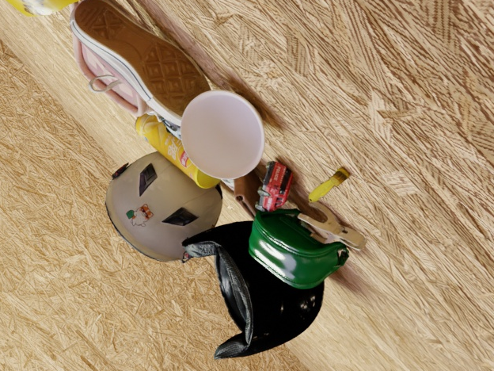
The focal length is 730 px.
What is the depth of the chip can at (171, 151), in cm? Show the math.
Edge pixels: (138, 116), (211, 187)
Physical span across the view ≈ 19.2 cm
Apparent span = √((211 − 138)² + (187 − 116)²) = 102 px
Distance = focal length × physical span / apparent span = 730 × 19.2 / 102 = 137.4 cm
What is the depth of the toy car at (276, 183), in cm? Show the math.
Edge pixels: (279, 161), (266, 211)
Physical span across the view ≈ 7.7 cm
Apparent span = √((279 − 266)² + (211 − 161)²) = 52 px
Distance = focal length × physical span / apparent span = 730 × 7.7 / 52 = 108.1 cm
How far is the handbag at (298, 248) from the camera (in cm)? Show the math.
Edge pixels: (256, 213), (336, 270)
Physical span across the view ≈ 14.9 cm
Apparent span = √((336 − 256)² + (270 − 213)²) = 98 px
Distance = focal length × physical span / apparent span = 730 × 14.9 / 98 = 111.0 cm
